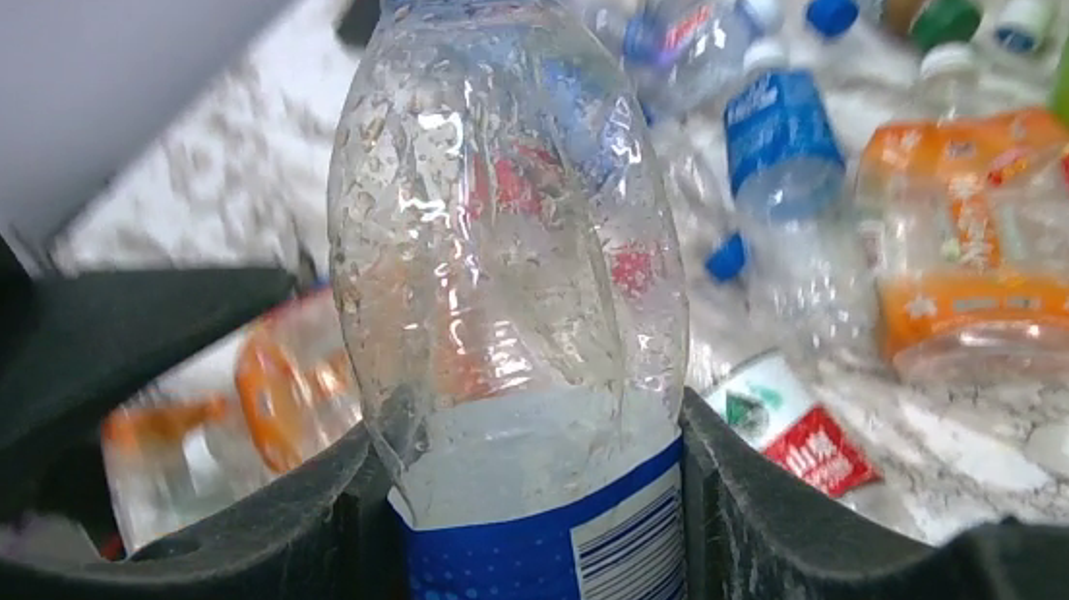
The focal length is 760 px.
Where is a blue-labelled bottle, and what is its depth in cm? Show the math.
Position in the image: (806, 271)
Edges: (739, 219), (844, 194)
Apparent span = sqrt((844 - 739)^2 + (219 - 194)^2) = 108 px
Real span ≈ 6.1 cm
Distance = focal length * real span / apparent span = 760 * 6.1 / 108 = 42.9 cm
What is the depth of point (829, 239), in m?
0.456
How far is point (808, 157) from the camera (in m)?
0.420
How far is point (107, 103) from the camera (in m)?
0.660
